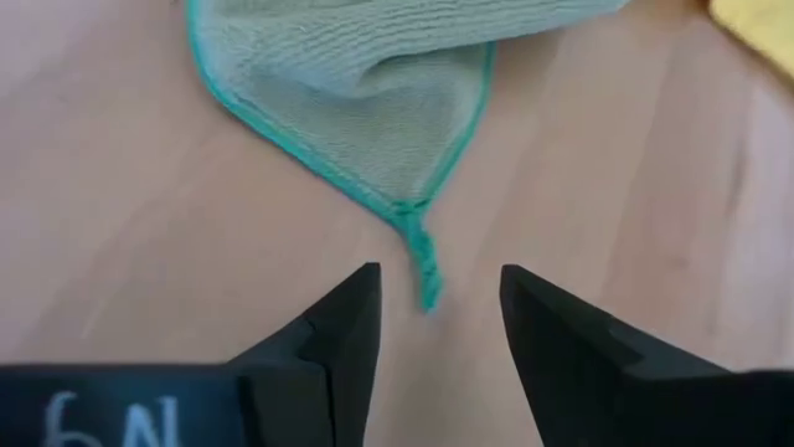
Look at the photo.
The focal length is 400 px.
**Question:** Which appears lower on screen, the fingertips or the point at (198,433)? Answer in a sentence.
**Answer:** The point at (198,433) is lower in the picture.

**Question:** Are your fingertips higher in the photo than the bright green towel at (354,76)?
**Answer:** No.

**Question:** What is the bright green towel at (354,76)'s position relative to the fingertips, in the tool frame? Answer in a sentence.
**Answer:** From the current fingertip position, the bright green towel at (354,76) is reached by moving 25 millimetres to the left, 54 millimetres up and 39 millimetres forward.

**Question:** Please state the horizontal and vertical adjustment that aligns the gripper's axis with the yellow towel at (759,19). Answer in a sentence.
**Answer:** The end effector points straight at the yellow towel at (759,19) after shifting 182 millimetres to the right and 82 millimetres up.

